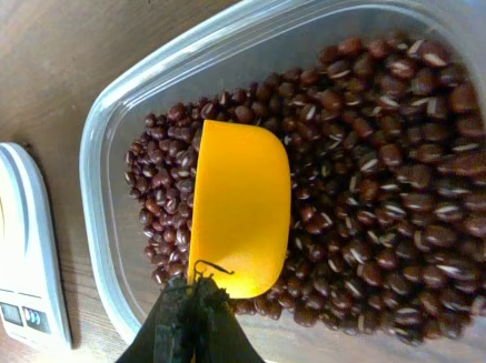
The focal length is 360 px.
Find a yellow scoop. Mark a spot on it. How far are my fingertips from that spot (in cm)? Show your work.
Where the fingertips would meet: pixel (195, 295), depth ≈ 9.5 cm
Yellow scoop: pixel (241, 189), depth ≈ 11.5 cm
Forward = object depth − fingertip depth = 11.5 − 9.5 = 2.0 cm
Right of the fingertips ≈ 1.5 cm
Down from the fingertips ≈ -2.6 cm
Straight-line distance = √(forward² + right² + down²) = √(2.0² + 1.5² + (-2.6)²) = 3.6 cm
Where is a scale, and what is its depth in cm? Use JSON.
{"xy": [19, 259], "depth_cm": 35.1}
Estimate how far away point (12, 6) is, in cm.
40.7
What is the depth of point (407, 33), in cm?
9.6
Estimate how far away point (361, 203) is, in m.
0.120
